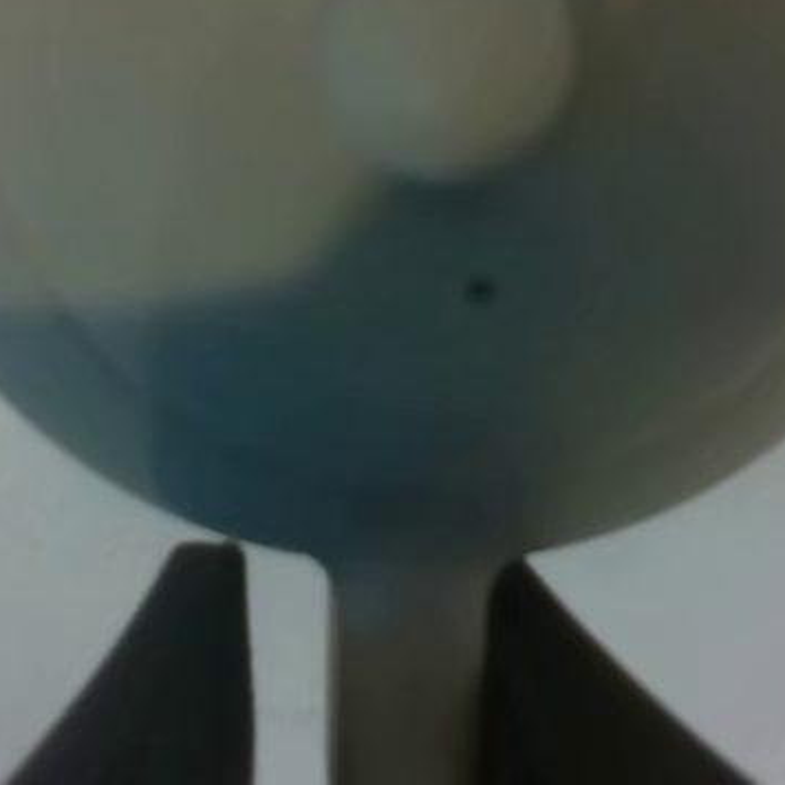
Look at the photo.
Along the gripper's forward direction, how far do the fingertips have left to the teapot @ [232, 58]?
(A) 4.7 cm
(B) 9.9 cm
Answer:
A
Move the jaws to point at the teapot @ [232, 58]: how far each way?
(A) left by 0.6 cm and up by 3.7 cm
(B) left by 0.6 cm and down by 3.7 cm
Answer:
A
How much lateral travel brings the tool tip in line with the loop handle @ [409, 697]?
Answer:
right by 0.7 cm
